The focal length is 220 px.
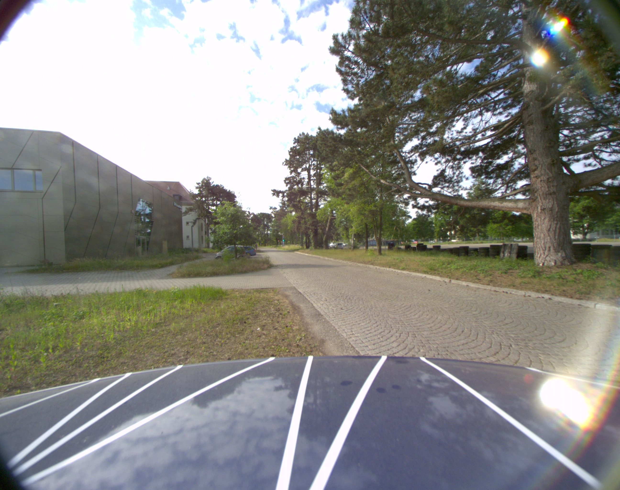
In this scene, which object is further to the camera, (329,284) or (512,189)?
(512,189)

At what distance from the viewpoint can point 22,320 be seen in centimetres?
437

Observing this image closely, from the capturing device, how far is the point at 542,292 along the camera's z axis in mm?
5885

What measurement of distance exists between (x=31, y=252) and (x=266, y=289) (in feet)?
66.6

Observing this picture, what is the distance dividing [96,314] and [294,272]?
8.59 meters

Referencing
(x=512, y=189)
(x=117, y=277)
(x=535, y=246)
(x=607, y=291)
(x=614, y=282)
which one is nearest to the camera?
(x=607, y=291)

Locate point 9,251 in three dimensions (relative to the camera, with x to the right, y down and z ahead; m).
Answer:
(-21.58, 0.30, 15.57)

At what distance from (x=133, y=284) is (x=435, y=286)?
1247 cm

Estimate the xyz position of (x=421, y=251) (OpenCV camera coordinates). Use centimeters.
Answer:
(966, 36, 1916)

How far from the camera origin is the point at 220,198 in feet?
164

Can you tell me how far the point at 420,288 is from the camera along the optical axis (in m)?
7.51

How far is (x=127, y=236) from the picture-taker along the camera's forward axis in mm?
24214

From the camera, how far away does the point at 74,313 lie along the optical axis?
5211mm

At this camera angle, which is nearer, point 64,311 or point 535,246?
point 64,311

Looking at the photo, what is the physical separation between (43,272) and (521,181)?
90.3 feet

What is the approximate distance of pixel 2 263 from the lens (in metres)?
15.5

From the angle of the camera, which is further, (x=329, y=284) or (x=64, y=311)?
(x=329, y=284)

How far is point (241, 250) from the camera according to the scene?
713 inches

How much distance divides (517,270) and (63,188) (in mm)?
27975

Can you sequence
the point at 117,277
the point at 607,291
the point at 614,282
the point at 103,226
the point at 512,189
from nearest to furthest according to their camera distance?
the point at 607,291 → the point at 614,282 → the point at 117,277 → the point at 512,189 → the point at 103,226

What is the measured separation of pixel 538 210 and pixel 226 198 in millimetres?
60905

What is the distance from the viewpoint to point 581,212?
1056 cm

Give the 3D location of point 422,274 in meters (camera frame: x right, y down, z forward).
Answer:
(5.11, 1.24, 9.96)
